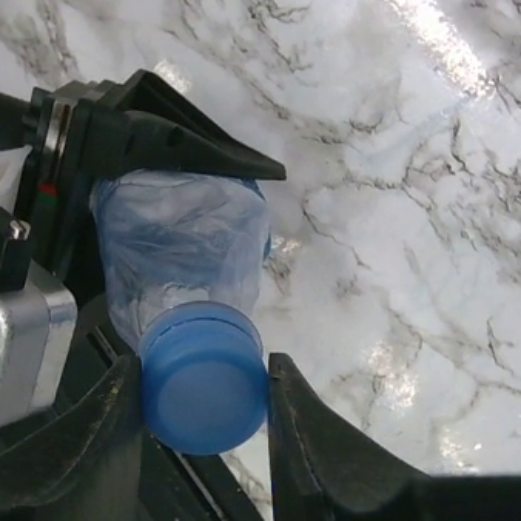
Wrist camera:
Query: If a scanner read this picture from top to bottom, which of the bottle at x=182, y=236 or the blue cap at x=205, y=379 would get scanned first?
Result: The bottle.
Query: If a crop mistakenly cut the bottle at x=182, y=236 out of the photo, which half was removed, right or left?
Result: Left.
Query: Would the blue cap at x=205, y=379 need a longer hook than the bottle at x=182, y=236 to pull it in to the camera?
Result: No.
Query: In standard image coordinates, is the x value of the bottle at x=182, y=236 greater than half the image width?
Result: No.
